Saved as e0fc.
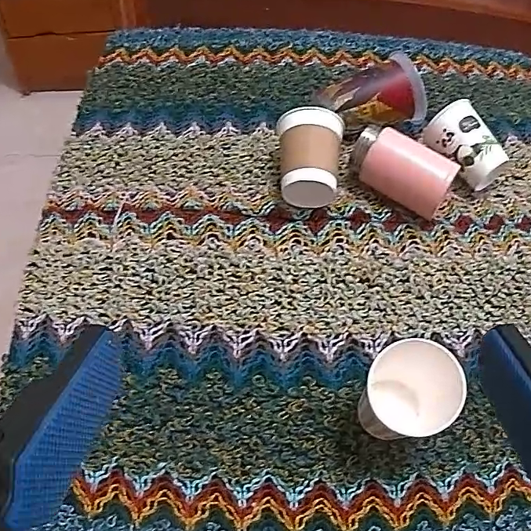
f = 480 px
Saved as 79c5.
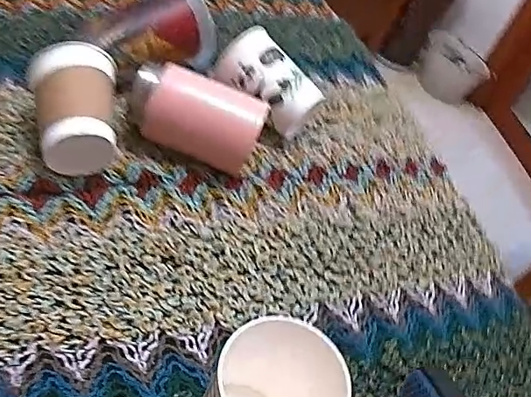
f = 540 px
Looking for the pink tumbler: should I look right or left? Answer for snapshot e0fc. right
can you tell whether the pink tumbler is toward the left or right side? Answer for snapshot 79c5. left
